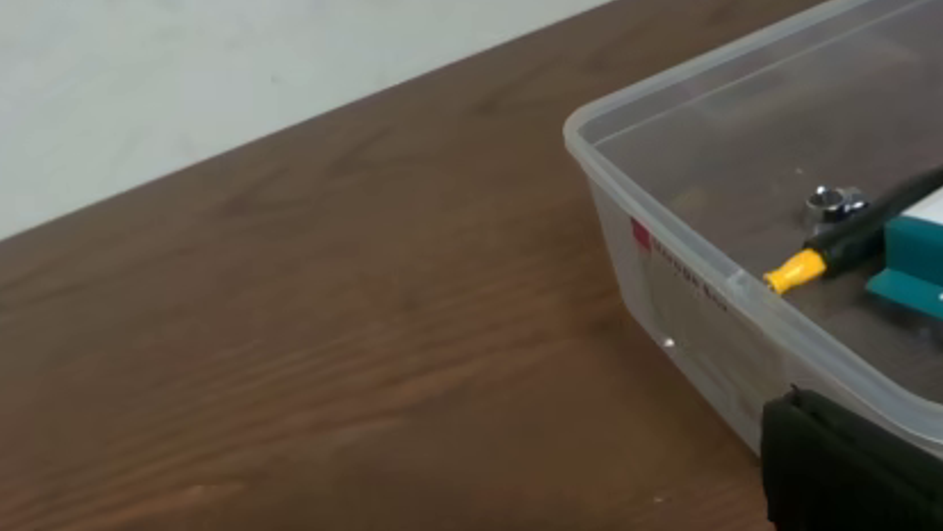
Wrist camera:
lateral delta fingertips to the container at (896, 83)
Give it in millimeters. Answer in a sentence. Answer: The left/right gap between the gripper fingers and the container at (896, 83) measures 233mm to the right.
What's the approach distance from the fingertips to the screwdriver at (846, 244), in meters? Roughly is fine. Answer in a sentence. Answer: Counting only the direction the gripper points, the screwdriver at (846, 244) is ahead of the jaw tips by 0.19m.
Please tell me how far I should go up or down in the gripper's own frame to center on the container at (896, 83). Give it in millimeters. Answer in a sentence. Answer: The gripper's vertical error to the container at (896, 83), expressed in its own frame, is 45mm down.
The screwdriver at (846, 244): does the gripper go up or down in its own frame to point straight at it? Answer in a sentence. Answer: For pointing at the screwdriver at (846, 244), the required vertical shift in the gripper frame is down.
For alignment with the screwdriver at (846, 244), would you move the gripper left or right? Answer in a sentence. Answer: Relative to my fingers, the screwdriver at (846, 244) is on my right.
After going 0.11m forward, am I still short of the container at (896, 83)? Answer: yes
